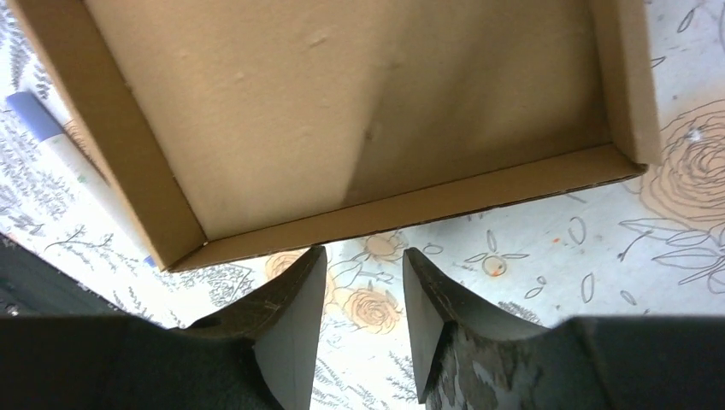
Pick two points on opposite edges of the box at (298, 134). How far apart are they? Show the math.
Real size ≈ 21.1 cm
Opposite edges: (91, 134), (657, 134)
Size in the image = 657 − 91 = 566 px
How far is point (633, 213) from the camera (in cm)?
12.5
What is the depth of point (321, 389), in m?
0.22
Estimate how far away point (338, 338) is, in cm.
19.8
